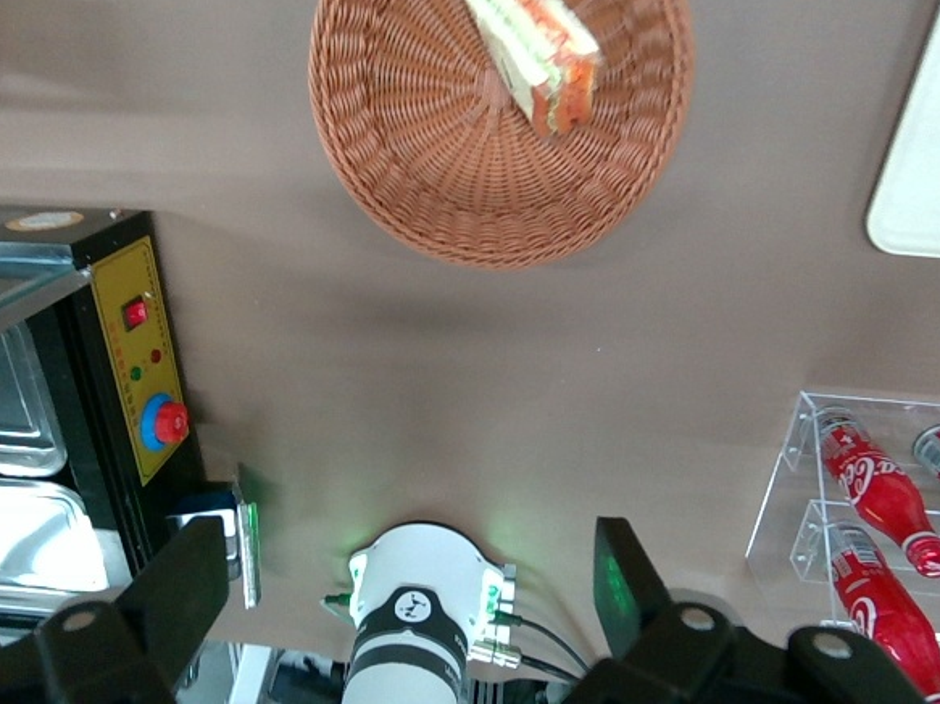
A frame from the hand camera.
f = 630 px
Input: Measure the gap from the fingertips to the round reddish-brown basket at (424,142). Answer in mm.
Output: 436 mm.
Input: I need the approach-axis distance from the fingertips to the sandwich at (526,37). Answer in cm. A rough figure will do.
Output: 29 cm.
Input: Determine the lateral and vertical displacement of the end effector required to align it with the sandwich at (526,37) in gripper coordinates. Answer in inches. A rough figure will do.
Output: 2 in to the right / 8 in up.
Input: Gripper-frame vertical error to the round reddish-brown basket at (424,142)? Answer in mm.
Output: 146 mm up.
